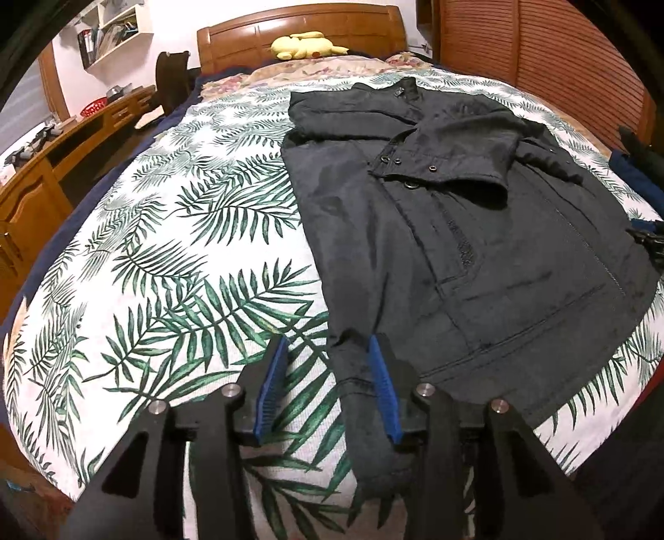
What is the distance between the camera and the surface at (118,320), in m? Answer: 0.14
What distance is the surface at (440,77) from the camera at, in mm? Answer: 667
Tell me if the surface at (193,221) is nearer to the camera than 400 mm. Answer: yes
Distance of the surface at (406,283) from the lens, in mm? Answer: 140
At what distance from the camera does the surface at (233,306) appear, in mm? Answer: 147
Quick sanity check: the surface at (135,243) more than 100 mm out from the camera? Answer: yes
